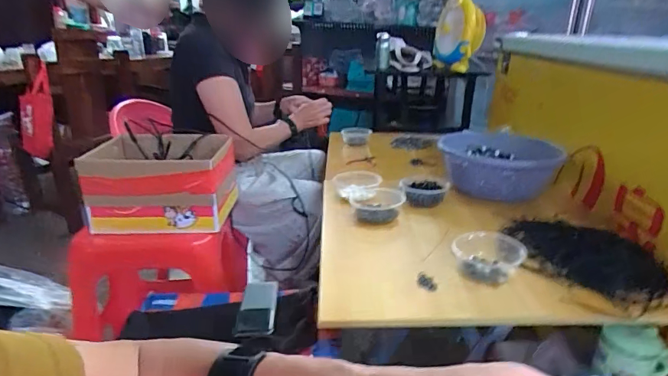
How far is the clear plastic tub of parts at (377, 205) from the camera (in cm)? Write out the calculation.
Endpoints: (350, 204), (405, 200)
Actual size: about 12.1 cm
Size in the image = sqrt((405 - 350)^2 + (204 - 200)^2) = 55 px
Focal length: about 430 px
Depth = focal length * actual size / size in the image = 430 * 12.1 / 55 = 94.6 cm
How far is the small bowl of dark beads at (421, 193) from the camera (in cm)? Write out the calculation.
Endpoints: (399, 186), (449, 186)
Actual size: about 11.5 cm
Size in the image = 449 - 399 = 50 px
Depth = focal length * actual size / size in the image = 430 * 11.5 / 50 = 98.9 cm
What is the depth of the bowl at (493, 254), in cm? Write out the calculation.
Endpoints: (451, 250), (527, 250)
Actual size: about 12.6 cm
Size in the image = 527 - 451 = 76 px
Depth = focal length * actual size / size in the image = 430 * 12.6 / 76 = 71.3 cm
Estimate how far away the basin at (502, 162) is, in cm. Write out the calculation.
Endpoints: (437, 145), (565, 159)
Actual size: about 31.4 cm
Size in the image = sqrt((565 - 437)^2 + (159 - 145)^2) = 129 px
Depth = focal length * actual size / size in the image = 430 * 31.4 / 129 = 104.7 cm
